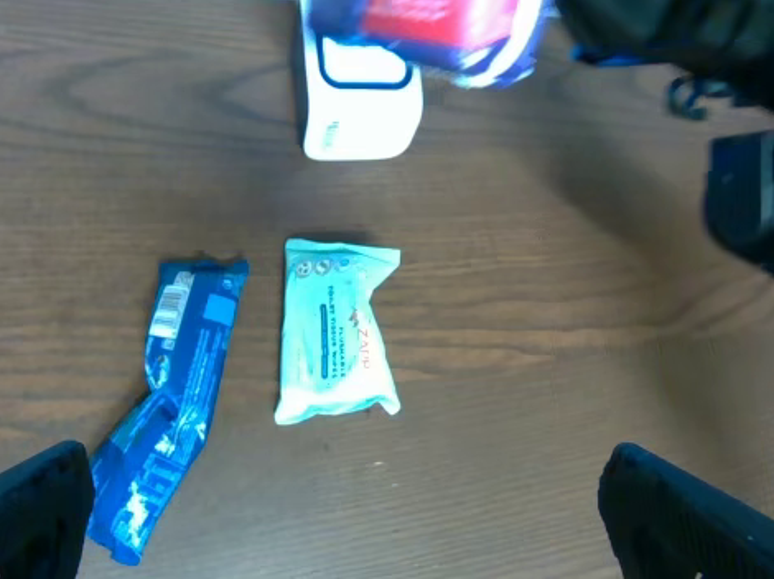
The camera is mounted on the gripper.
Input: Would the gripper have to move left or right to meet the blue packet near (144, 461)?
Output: left
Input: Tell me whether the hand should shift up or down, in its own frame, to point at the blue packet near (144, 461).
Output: down
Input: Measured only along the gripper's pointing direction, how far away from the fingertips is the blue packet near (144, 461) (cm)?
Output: around 15.8 cm
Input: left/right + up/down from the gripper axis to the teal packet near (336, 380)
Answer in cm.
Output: 0.4 cm to the left, then 13.4 cm down
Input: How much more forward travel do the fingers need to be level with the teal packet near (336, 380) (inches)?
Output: around 8.2 in
